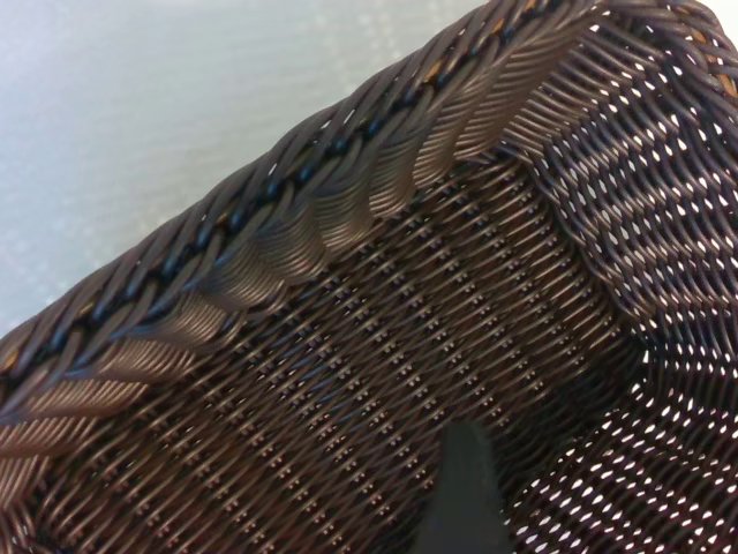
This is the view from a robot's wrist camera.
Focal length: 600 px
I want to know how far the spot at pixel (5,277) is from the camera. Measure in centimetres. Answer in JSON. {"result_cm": 23.3}
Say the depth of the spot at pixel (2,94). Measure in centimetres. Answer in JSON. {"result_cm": 22.7}
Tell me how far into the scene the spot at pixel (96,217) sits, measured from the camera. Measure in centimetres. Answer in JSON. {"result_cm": 24.0}
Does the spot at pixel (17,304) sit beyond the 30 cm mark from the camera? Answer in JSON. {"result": false}
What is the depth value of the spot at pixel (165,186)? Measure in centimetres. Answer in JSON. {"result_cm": 24.5}
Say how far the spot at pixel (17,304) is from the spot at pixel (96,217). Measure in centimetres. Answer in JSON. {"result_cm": 4.5}
